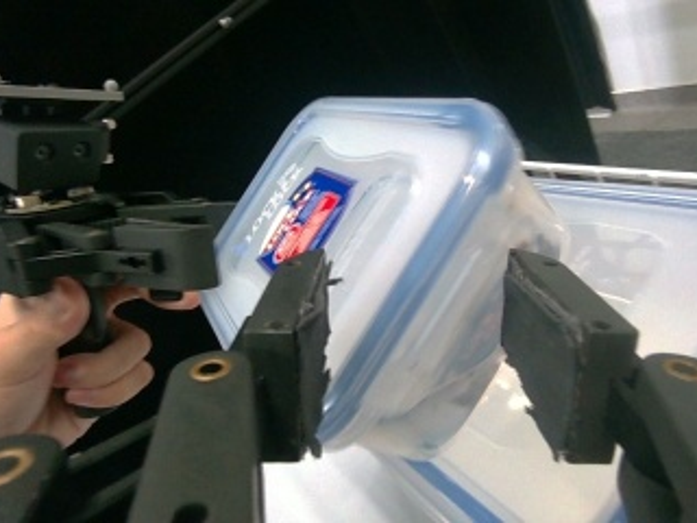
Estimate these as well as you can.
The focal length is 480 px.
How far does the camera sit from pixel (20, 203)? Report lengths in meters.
0.229
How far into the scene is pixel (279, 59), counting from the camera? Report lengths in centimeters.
117.3
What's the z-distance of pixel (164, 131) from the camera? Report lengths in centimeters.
108.5
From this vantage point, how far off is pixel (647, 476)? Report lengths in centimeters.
6.1
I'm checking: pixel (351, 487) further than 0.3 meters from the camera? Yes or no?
yes
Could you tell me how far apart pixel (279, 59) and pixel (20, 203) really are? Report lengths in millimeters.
1054
